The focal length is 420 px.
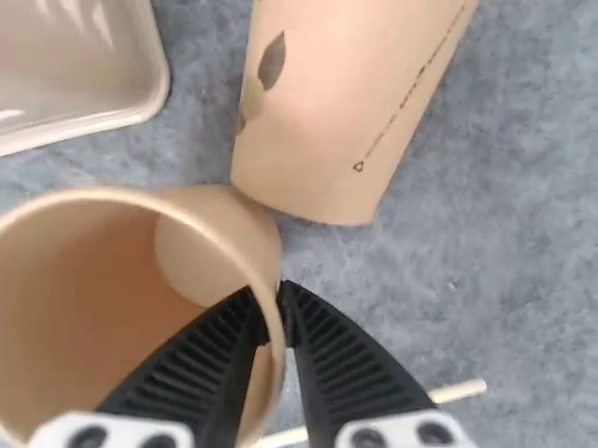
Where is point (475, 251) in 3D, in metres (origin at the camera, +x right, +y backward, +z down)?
(0.073, -0.184, 0.012)

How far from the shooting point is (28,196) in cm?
18.4

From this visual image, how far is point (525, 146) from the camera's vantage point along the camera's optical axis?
17.6cm

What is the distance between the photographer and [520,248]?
18.4cm

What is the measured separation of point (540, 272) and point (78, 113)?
0.683 ft

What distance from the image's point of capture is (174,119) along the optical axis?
17.7 cm

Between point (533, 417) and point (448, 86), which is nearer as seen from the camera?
point (448, 86)

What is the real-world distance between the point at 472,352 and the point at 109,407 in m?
0.160

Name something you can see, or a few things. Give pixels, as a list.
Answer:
- cup [94,309]

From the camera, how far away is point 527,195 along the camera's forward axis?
0.179m

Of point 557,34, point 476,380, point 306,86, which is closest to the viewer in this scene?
point 306,86

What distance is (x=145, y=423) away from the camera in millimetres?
74

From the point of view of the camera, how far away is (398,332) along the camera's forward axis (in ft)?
0.628

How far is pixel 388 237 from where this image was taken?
0.604 ft

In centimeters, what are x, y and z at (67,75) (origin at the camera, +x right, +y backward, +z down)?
(-9.8, -17.3, -6.1)

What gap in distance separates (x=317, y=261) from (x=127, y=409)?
11.5 centimetres

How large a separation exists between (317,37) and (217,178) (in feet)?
0.284

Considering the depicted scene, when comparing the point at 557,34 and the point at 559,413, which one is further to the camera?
the point at 559,413
